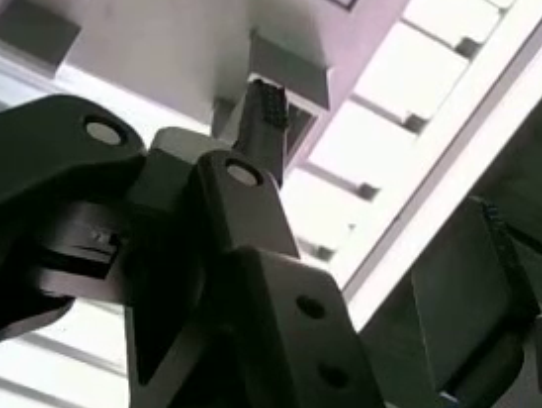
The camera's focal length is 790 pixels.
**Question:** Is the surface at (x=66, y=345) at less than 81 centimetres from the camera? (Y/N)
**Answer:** Y

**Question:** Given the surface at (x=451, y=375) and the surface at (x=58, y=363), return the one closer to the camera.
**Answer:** surface at (x=451, y=375)

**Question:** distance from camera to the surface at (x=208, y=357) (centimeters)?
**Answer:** 9.4

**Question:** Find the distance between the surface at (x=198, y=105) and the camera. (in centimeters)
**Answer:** 33.6

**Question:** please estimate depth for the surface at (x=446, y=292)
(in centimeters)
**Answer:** 14.5

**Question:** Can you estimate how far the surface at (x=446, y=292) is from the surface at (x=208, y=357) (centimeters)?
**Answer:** 6.5

